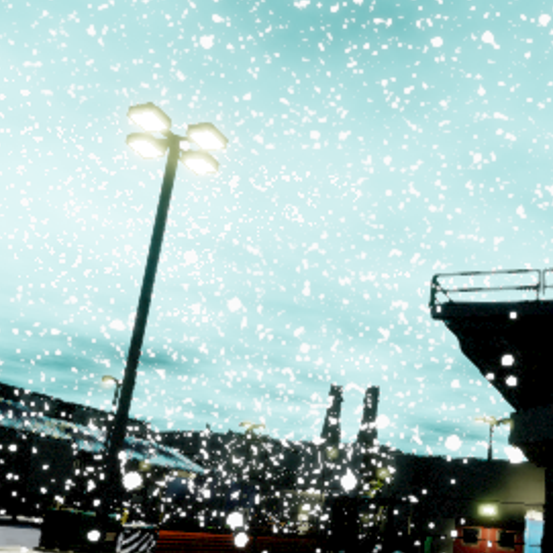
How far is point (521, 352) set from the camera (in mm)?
20626

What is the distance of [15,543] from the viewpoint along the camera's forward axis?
22994 millimetres

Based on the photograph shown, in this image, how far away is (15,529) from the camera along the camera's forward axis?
105 feet

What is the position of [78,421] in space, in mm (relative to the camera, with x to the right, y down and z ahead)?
(-19053, 15076, 68854)

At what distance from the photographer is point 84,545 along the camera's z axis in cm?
1703

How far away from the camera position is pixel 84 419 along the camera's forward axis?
228ft

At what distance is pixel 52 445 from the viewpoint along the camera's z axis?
118 feet

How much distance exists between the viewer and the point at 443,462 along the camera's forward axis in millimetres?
27063

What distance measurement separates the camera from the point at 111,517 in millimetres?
17821

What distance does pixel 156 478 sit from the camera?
72207 millimetres

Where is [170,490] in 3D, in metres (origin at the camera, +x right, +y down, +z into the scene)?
(-11.36, 24.09, 72.97)
